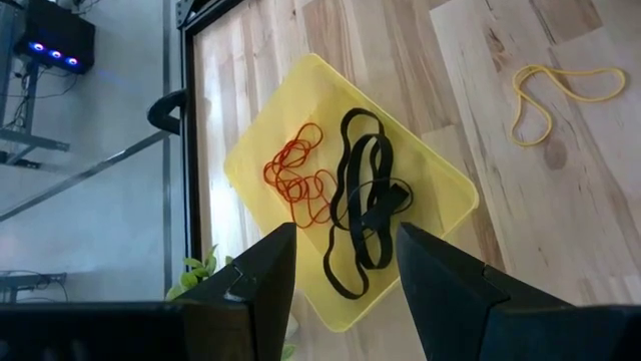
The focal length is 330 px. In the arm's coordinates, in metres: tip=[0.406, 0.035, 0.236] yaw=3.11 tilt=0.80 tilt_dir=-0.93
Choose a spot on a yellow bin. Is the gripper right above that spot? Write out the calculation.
Yellow bin: at (442, 189)
Going straight down, the gripper lands at: (473, 256)
Gap right in the image ≈ -0.022 m
Gap up in the image ≈ 0.068 m
Image right, in the arm's axes = (cos(yaw), sin(yaw)) = (cos(3.11), sin(3.11)) = (-1.000, 0.032)
Image up, in the arm's axes = (-sin(yaw), cos(yaw)) = (-0.032, -1.000)
Move = gap right × image right + gap up × image up = -0.022 × (-1.000, 0.032) + 0.068 × (-0.032, -1.000) = (0.020, -0.069) m
New position = tip + move = (0.406, 0.035) + (0.020, -0.069) = (0.426, -0.034) m
Distance to move = √(0.020² + (-0.069)²) = 0.072 m
Lined up (within 0.02 m)? 0.072 ≥ 0.02, so no
